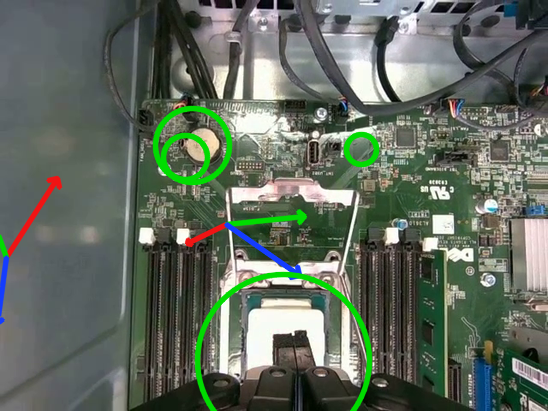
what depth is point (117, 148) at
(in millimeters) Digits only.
184
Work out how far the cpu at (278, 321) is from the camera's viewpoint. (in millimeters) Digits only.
191
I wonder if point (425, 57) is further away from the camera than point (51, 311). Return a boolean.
True
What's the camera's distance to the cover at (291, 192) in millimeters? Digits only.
203
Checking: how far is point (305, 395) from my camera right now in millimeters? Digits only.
105
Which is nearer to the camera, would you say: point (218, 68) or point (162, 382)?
point (162, 382)
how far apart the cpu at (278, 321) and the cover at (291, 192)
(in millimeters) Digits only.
74
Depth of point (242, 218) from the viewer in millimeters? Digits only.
203
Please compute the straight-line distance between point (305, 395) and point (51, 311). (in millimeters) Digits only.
101
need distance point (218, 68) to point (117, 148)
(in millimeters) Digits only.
90
